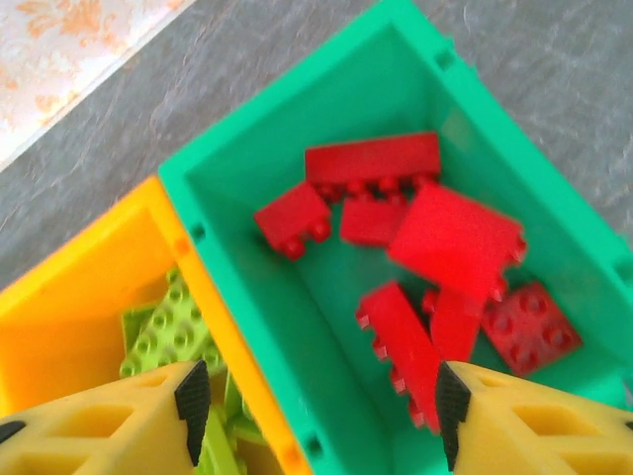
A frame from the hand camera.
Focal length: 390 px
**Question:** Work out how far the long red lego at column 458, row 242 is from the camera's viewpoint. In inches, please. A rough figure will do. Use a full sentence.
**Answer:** The long red lego at column 458, row 242 has a depth from the camera of 5 inches.

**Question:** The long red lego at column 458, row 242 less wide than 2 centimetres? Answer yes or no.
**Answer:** No.

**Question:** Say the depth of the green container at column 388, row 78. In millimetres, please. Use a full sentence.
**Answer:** The distance between the lens and the green container at column 388, row 78 is 166 millimetres.

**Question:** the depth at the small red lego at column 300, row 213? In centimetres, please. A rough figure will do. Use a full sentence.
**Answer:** The small red lego at column 300, row 213 appears at a camera distance of 19 centimetres.

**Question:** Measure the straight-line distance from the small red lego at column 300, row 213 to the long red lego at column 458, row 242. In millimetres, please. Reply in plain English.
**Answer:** Straight-line distance, the small red lego at column 300, row 213 to the long red lego at column 458, row 242: 79 millimetres.

